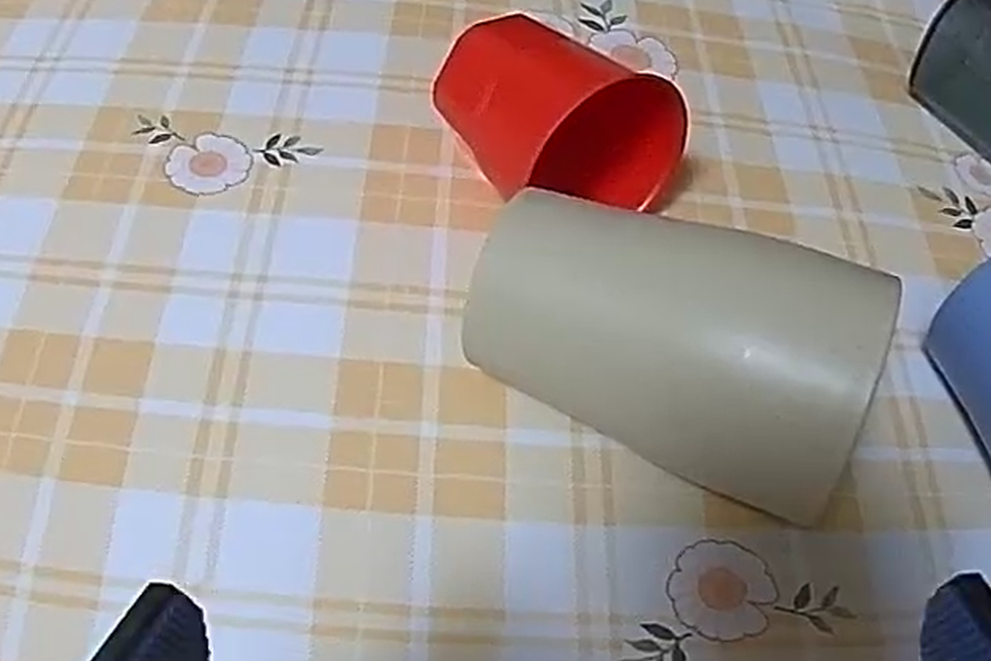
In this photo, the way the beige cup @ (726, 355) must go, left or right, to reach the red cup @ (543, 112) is left.
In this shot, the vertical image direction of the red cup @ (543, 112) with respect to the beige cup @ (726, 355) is up.
